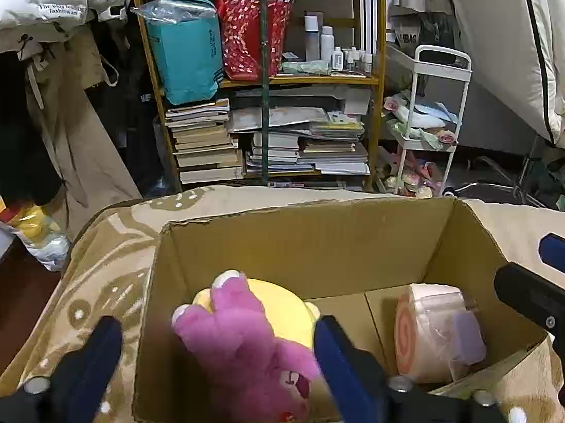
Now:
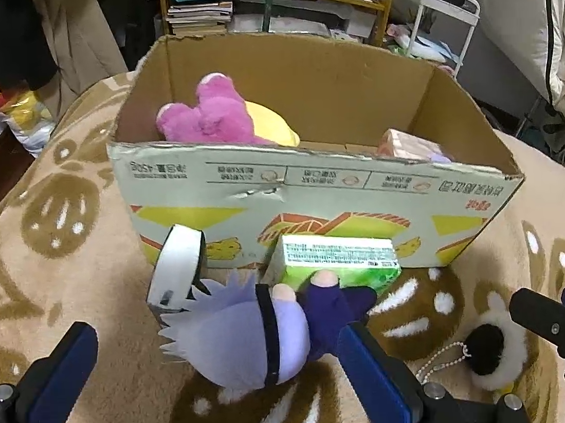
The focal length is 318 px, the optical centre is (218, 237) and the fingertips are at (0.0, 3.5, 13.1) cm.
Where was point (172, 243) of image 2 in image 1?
out of view
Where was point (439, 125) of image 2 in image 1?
[458, 268]
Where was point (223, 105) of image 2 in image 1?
[242, 321]
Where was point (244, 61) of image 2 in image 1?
[256, 242]
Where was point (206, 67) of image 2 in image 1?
[217, 250]
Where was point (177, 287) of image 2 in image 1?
out of view
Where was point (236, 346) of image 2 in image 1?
out of view
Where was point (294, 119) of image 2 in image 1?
[312, 284]
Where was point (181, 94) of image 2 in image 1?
[194, 281]
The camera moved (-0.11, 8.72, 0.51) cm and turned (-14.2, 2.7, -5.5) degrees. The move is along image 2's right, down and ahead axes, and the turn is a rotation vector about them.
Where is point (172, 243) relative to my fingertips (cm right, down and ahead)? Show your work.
Match in image 1: out of view, so can't triangulate
Estimated depth ≈ 15.9 cm
Right of the camera = (x - centre x) × depth / focal length = (172 - 218) × 15.9 / 318 = -2.3 cm
Down from the camera = (y - centre y) × depth / focal length = (243 - 237) × 15.9 / 318 = 0.3 cm
Offset = (right, down, depth) - fingertips = (-2.3, 0.3, 15.9) - (0.0, 3.5, 13.1) = (-2.3, -3.2, 2.8) cm
Is that point where the fingertips would close? no
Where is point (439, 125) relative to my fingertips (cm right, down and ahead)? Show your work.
Match in image 1: (458, 268)
Lens distortion: too large to triangulate
Estimated depth ≈ 21.4 cm
Right of the camera ≈ 19.3 cm
Down from the camera ≈ -9.8 cm
Offset = (right, down, depth) - fingertips = (19.3, -9.8, 21.4) - (0.0, 3.5, 13.1) = (19.3, -13.3, 8.3) cm
Is that point where the fingertips would close? no
